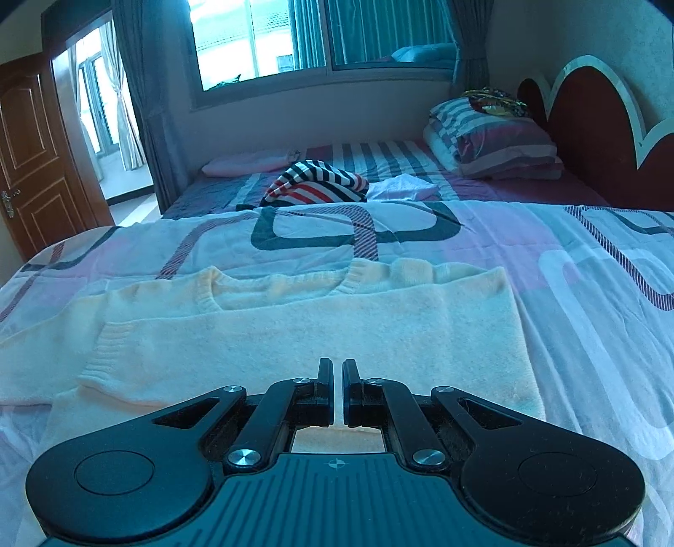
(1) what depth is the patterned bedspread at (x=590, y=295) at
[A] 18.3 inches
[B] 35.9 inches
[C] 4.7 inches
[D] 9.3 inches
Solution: [D] 9.3 inches
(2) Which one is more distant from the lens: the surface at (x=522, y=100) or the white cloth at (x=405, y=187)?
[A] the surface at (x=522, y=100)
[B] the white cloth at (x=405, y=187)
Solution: [A] the surface at (x=522, y=100)
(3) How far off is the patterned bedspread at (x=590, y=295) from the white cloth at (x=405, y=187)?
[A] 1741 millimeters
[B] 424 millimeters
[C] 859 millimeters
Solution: [C] 859 millimeters
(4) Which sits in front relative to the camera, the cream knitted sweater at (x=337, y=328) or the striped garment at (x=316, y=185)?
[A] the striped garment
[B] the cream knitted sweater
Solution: [B] the cream knitted sweater
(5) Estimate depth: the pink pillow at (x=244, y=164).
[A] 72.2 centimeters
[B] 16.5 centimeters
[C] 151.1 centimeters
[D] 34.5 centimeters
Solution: [C] 151.1 centimeters
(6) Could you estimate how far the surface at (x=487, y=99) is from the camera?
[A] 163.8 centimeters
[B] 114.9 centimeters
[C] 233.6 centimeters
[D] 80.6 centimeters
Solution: [B] 114.9 centimeters
